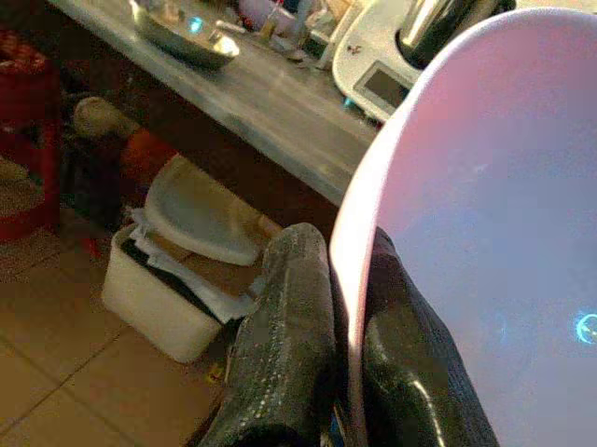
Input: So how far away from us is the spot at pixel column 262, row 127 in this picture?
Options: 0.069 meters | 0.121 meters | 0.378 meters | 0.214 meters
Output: 0.378 meters
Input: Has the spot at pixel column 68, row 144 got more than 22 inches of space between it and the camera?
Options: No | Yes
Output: Yes
